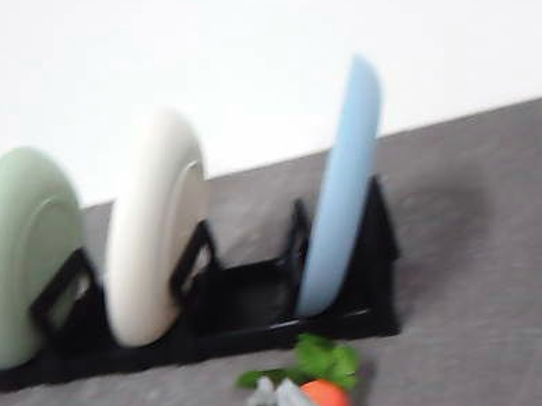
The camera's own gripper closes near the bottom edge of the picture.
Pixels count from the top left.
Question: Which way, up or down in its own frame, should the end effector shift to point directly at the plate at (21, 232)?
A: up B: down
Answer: B: down

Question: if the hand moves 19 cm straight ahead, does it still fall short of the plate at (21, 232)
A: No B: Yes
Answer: B: Yes

